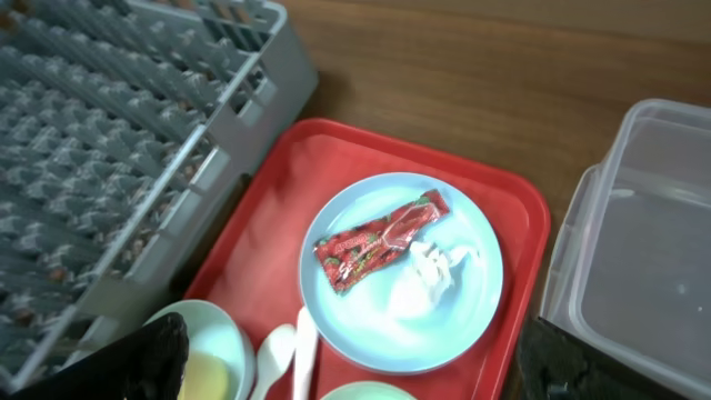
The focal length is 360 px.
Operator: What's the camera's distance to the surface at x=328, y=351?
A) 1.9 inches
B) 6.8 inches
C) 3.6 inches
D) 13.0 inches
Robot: D
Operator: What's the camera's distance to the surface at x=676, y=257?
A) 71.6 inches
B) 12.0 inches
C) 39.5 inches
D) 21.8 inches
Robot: B
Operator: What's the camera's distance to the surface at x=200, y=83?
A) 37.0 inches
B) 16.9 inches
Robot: B
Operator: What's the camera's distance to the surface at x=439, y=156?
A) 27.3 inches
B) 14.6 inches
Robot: B
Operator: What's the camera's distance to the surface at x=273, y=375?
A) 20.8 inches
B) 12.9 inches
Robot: B
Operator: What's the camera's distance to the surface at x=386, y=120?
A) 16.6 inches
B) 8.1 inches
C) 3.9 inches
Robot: A
